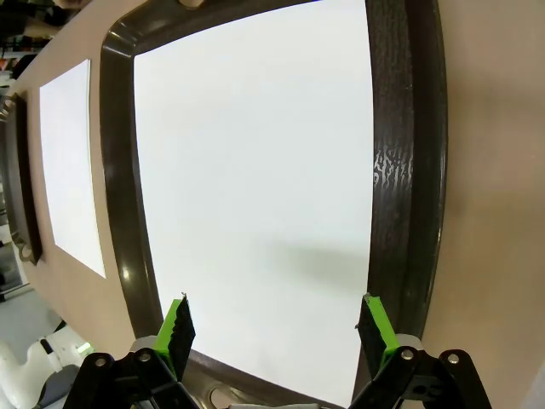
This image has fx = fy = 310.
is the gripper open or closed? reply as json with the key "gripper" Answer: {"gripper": "open"}
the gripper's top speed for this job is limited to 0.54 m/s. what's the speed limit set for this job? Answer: the top speed is limited to 0.54 m/s.
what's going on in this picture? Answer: an open gripper with green-tipped fingers is over a dark brown tray lined with white paper on a tan table, with another white sheet and a second dark tray off to the left.
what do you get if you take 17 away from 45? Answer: it's 28
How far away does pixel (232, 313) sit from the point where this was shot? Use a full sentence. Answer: From the lens, pixel (232, 313) is about 24.9 cm away.
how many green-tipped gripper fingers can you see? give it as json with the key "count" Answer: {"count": 2}
